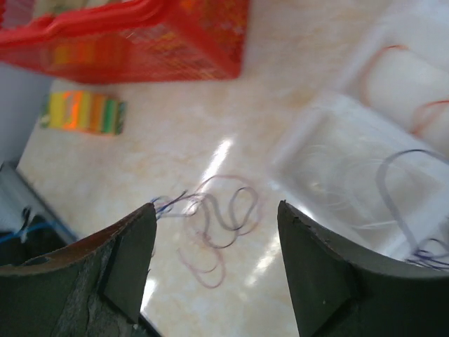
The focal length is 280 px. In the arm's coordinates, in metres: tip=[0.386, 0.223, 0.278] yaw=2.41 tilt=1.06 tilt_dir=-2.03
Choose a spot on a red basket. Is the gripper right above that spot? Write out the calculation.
Red basket: at (137, 40)
Spot straight below the gripper: (298, 207)
Error right in the picture ≈ -0.143 m
Error up in the picture ≈ 0.185 m
Picture right, in the arm's axes = (cos(yaw), sin(yaw)) = (cos(2.41), sin(2.41)) = (-0.744, 0.668)
Picture up, in the arm's axes = (-sin(yaw), cos(yaw)) = (-0.668, -0.744)
Move = error right · picture right + error up · picture up = -0.143 · (-0.744, 0.668) + 0.185 · (-0.668, -0.744) = (-0.017, -0.233) m
New position = tip + move = (0.386, 0.223) + (-0.017, -0.233) = (0.369, -0.010) m
Length of the move = √((-0.017)² + (-0.233)²) = 0.234 m
Lined up (within 0.02 m)? 0.234 ≥ 0.02, so no
